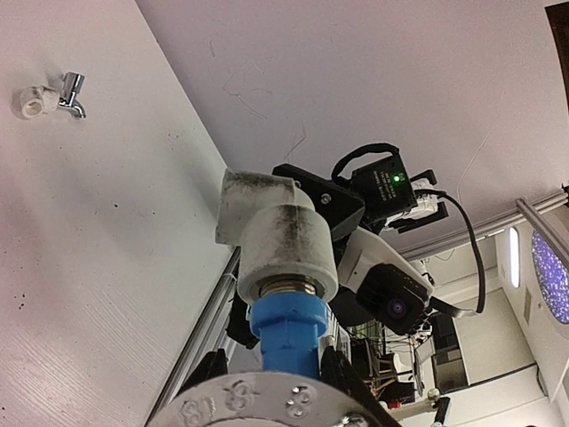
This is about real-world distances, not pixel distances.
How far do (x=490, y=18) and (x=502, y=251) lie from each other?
5.069m

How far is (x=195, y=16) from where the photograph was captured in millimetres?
641

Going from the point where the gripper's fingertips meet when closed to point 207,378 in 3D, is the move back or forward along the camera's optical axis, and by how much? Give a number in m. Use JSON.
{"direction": "back", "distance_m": 0.020}

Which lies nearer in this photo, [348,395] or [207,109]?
[348,395]

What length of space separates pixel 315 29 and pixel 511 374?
212.79 inches

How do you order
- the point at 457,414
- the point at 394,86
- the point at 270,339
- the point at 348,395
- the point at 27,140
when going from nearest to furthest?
1. the point at 348,395
2. the point at 270,339
3. the point at 27,140
4. the point at 394,86
5. the point at 457,414

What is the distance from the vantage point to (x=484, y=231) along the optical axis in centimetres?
74.1

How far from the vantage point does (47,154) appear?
33.6 cm

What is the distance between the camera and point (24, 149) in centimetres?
30.2

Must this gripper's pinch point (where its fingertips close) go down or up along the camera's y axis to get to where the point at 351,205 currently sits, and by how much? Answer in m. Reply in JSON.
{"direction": "up", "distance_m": 0.054}

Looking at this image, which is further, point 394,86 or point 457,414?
point 457,414

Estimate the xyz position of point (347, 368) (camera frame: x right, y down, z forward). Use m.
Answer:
(0.020, 0.046, 0.078)

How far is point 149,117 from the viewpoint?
22.19 inches

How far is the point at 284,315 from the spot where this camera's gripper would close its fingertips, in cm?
1.7

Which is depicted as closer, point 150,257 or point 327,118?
point 150,257

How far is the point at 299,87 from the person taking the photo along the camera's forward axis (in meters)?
0.691

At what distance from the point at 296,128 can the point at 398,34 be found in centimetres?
34.5

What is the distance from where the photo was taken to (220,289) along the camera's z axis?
1.930 feet

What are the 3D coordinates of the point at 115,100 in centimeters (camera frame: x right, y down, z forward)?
(-30.2, -20.0, 48.6)

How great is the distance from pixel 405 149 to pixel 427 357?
2.472 meters

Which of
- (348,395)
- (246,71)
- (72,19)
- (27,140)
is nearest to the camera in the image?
(348,395)

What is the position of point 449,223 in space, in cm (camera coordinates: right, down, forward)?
(49.5, 4.5, 77.4)

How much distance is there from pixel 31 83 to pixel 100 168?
0.595ft

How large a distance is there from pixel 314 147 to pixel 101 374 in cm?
66.4

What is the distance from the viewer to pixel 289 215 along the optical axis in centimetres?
12.4

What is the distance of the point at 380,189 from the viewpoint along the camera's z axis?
27.1 cm

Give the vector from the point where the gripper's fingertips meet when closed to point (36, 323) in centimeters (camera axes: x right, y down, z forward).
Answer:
(-27.9, 8.1, 16.2)
